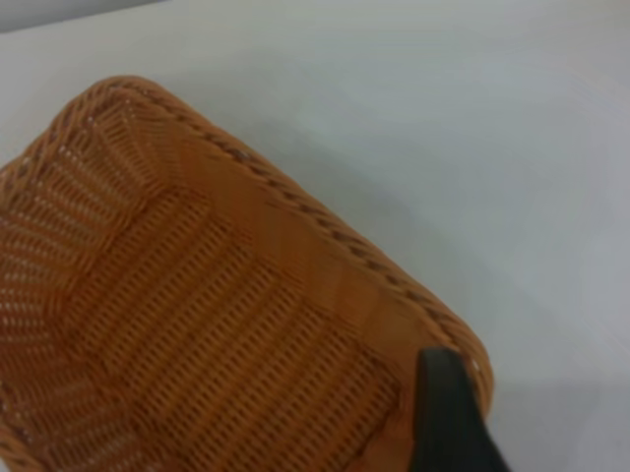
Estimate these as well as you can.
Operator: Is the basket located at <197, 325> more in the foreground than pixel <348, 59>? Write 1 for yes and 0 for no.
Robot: 1
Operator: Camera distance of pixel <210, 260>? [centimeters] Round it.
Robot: Roughly 40 centimeters.
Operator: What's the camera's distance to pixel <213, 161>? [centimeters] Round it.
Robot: Roughly 36 centimeters.
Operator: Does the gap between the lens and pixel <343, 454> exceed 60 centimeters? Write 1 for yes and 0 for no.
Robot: 0
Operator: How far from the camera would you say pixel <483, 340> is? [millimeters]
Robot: Roughly 366 millimeters.
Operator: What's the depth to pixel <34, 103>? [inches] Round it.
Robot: Roughly 20 inches.
